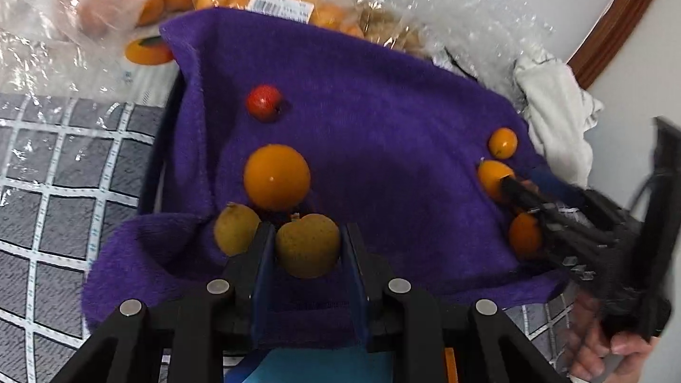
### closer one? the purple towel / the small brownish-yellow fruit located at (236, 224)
small brownish-yellow fruit

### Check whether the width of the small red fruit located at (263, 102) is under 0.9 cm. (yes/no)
no

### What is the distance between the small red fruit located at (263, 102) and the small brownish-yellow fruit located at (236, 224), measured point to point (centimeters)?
7.9

